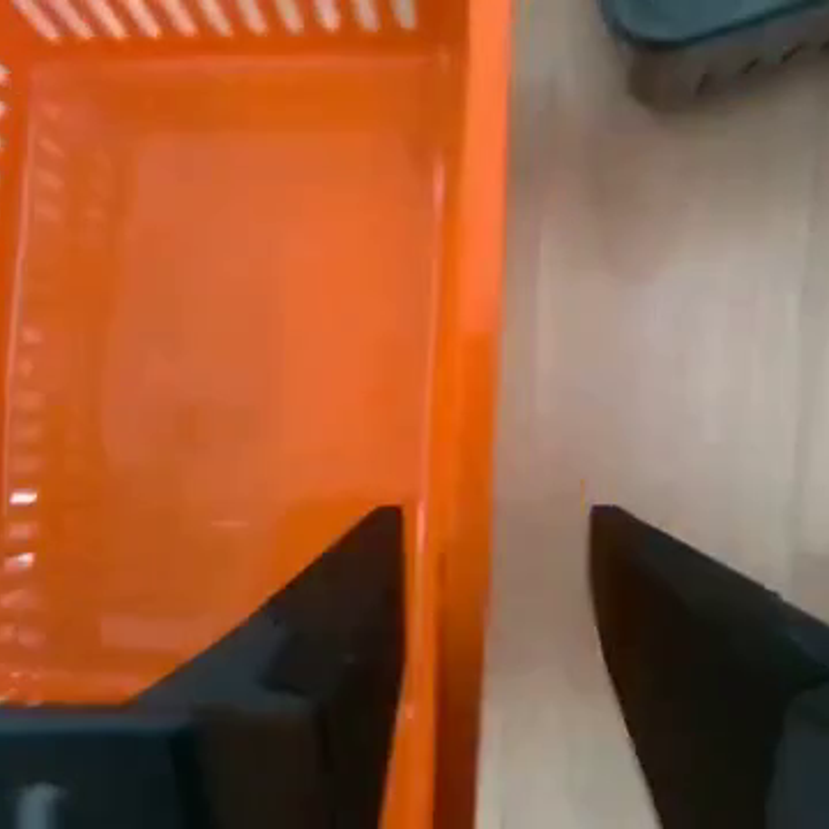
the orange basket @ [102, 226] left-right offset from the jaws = 7 centimeters left.
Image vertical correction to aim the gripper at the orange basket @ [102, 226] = Up.
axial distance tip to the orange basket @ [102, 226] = 5 centimeters.
